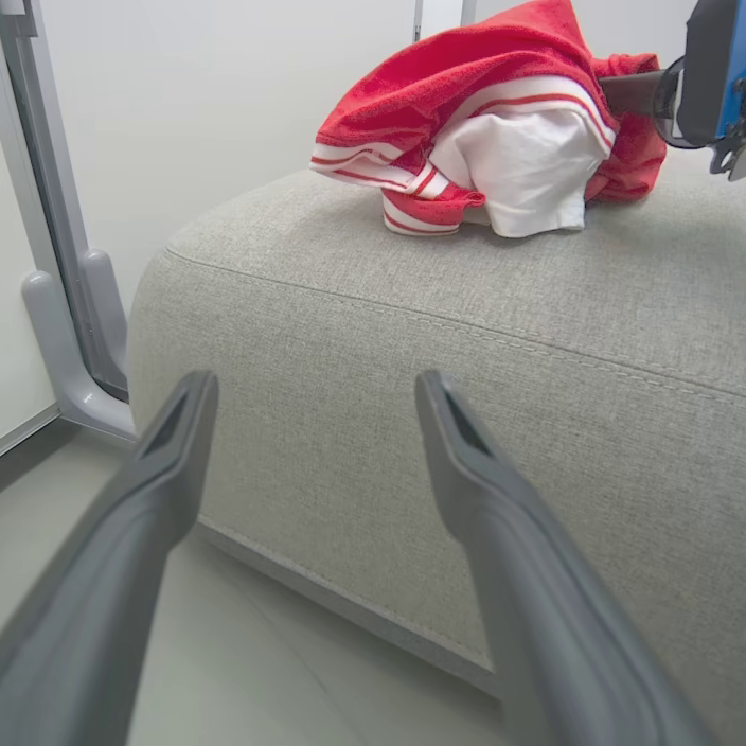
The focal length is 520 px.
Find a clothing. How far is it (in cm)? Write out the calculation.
Pixel: (476, 127)
Endpoints: (315, 149), (608, 107)
Span in the image = sqrt((608 - 315)**2 + (149 - 107)**2) = 296 px
Real span ~ 16.8 cm
Depth = focal length * real span / span in the image = 520 * 16.8 / 296 = 29.5 cm
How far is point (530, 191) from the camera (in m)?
0.283
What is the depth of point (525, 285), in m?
0.277
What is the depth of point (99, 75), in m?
0.579
